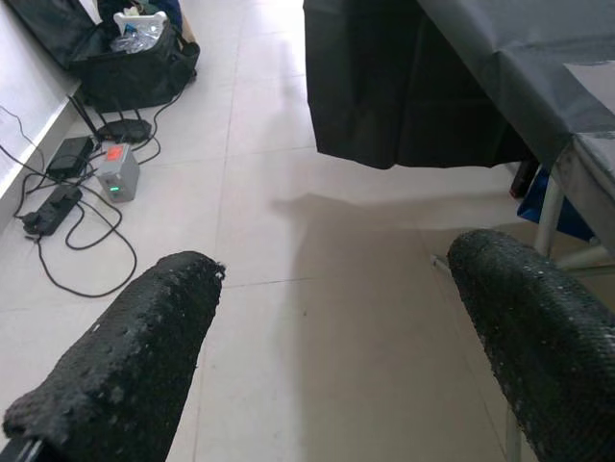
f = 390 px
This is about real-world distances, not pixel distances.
the point at (152, 302) ↔ the point at (92, 169) distance: 149.5 cm
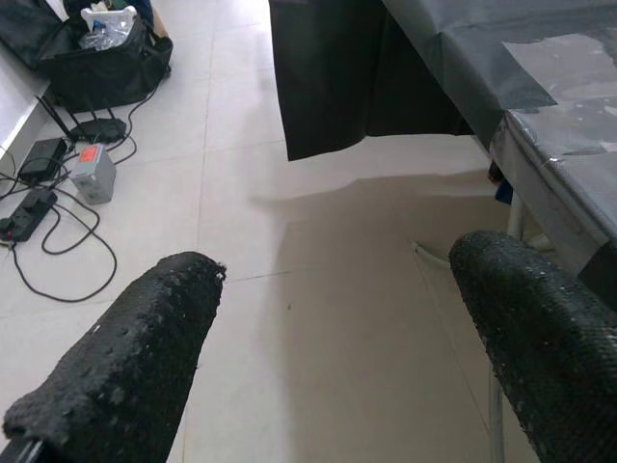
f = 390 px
the point at (79, 277) ↔ the point at (282, 91) distance: 71.1 cm
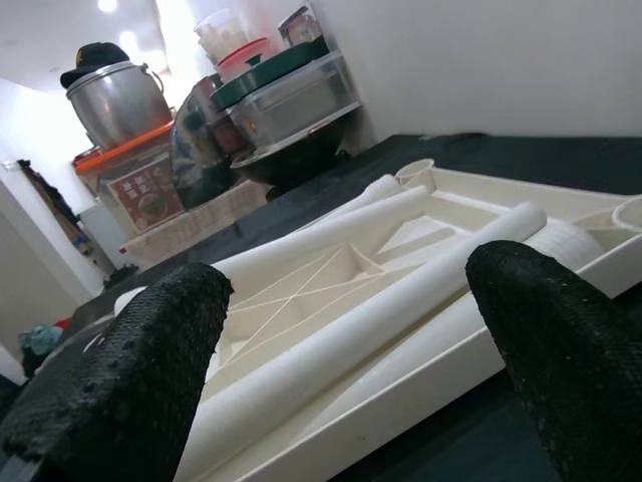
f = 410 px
the point at (327, 250) ↔ the point at (212, 203) distance: 98.9 cm
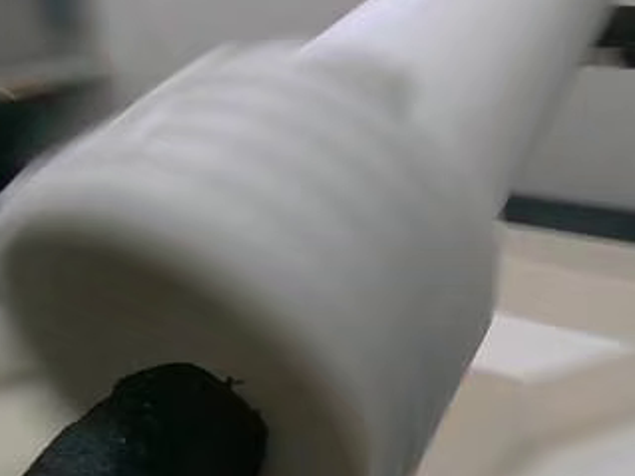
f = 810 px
the point at (124, 226) ↔ the point at (526, 459) distance: 26.2 cm
